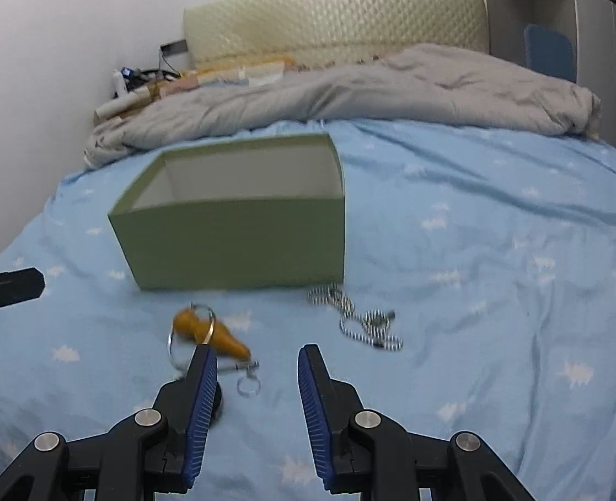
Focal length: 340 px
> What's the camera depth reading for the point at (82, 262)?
43.0 centimetres from the camera.
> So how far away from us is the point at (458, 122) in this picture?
It's 76.8 centimetres away.
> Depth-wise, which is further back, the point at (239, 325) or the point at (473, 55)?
The point at (473, 55), I'd say.
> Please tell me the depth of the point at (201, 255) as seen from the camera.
The point at (201, 255) sits about 33.6 centimetres away.
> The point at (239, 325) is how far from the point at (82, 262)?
Approximately 30.0 centimetres.
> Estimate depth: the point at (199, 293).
35.7 centimetres from the camera.
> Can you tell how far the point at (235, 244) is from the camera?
The point at (235, 244) sits about 32.8 centimetres away.
